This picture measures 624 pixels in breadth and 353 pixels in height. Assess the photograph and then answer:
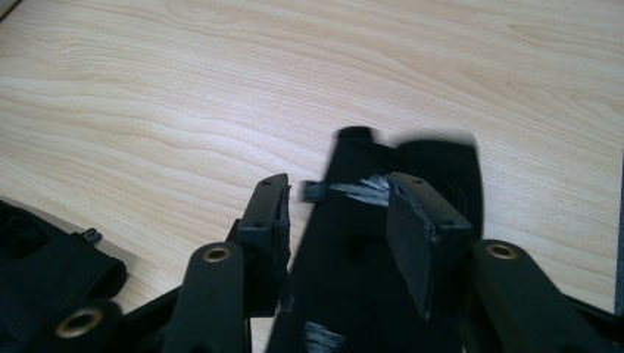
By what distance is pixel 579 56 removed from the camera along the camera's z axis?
0.760ft

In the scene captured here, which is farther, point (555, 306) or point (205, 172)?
point (205, 172)

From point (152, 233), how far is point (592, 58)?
33.1 centimetres

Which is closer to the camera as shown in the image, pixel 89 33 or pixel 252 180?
pixel 252 180

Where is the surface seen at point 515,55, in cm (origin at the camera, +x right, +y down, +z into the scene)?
(15.3, -9.1, 23.7)

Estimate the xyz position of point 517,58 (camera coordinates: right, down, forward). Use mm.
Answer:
(154, -89, 236)

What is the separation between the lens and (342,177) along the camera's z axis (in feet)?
0.668

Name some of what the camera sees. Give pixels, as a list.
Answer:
- black glove [368, 250]

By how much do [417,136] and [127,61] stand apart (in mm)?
244

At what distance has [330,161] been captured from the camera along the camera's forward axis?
0.696 feet

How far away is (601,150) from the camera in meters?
0.203

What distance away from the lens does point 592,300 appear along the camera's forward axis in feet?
0.561

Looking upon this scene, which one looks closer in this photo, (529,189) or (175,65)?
(529,189)

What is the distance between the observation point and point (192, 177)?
22.0cm

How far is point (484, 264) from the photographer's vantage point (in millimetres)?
64

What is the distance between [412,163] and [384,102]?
0.175ft

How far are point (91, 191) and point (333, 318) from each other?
0.184m

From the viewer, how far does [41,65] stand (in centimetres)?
27.6
